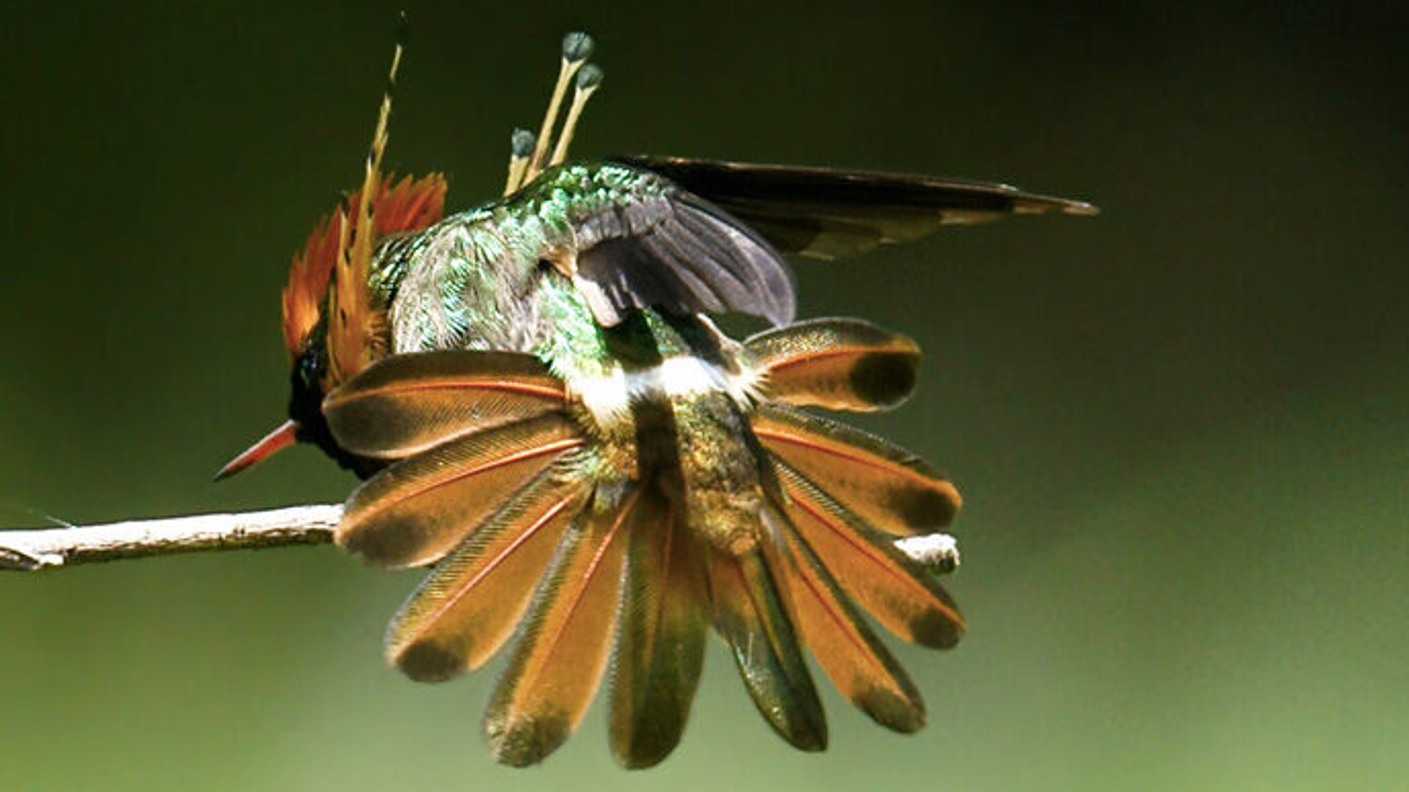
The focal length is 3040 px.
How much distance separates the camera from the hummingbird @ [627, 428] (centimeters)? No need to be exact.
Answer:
Approx. 20 centimeters.
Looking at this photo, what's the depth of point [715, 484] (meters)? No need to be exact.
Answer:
Approx. 0.20 meters.
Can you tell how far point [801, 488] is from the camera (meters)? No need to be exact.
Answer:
Approx. 0.20 meters.
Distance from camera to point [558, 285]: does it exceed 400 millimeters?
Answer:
No.
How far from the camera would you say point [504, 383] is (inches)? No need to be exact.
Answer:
Approx. 8 inches.
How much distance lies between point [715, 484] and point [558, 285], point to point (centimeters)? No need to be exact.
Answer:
Approx. 2 centimeters.
